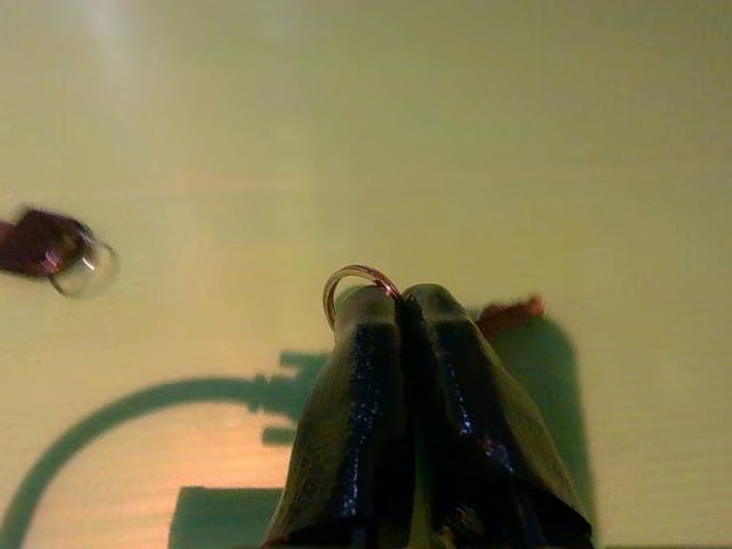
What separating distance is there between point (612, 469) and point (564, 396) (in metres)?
0.02

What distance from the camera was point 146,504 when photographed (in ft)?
0.33

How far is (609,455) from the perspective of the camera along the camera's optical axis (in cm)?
10.8

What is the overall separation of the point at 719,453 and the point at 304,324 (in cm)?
10.4

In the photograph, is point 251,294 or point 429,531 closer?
point 429,531

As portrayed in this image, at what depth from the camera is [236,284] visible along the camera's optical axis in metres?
0.12

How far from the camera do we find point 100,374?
11.3 centimetres

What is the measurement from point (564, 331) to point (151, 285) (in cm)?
11.1

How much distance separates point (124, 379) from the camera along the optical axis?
4.45 inches

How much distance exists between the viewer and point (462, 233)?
0.13 meters

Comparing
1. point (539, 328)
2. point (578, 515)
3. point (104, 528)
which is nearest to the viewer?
point (578, 515)

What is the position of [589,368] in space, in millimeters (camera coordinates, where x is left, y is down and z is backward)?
(-57, 24, -117)

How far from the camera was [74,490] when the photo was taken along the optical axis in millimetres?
102

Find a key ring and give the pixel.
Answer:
[356,278]

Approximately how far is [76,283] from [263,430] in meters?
0.07

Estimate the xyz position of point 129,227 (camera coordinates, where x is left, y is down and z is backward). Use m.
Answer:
(0.068, -0.013, -0.132)

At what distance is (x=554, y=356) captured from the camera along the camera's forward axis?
0.12 metres
